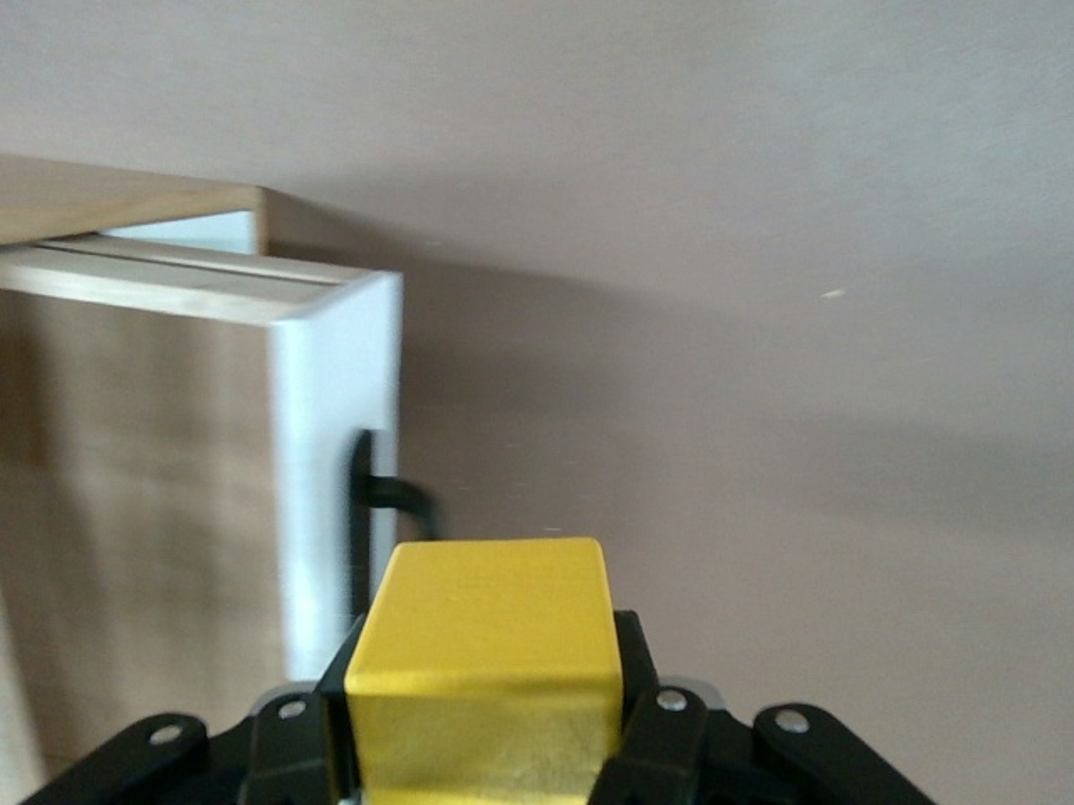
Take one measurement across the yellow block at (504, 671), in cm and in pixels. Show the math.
True span ≈ 4.9 cm
Edges: (348, 671), (620, 671)
Apparent span = 620 - 348 = 272 px
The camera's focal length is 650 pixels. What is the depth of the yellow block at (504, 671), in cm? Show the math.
Depth = focal length · true span / apparent span = 650 · 4.9 / 272 = 11.7 cm
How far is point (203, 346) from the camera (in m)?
0.213
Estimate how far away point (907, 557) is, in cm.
38.5
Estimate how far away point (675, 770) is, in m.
0.089
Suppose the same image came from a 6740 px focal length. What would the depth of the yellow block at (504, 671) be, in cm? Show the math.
Depth = focal length · true span / apparent span = 6740 · 4.9 / 272 = 121.4 cm
